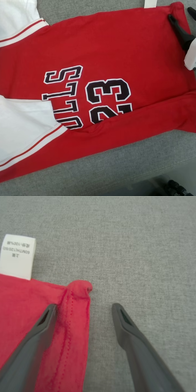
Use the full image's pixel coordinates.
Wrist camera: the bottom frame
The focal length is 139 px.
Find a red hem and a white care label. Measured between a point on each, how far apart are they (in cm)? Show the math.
Red hem: at (73, 319), depth ≈ 9.5 cm
White care label: at (17, 256), depth ≈ 10.6 cm
Gap in the image plane ≈ 6.3 cm
Depth gap = 10.6 − 9.5 = 1.1 cm
Distance = √(gap in the image plane² + depth gap²) = √(6.3² + 1.1²) = 6.4 cm
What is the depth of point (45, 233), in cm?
14.0
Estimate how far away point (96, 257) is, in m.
0.125
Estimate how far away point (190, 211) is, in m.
0.162
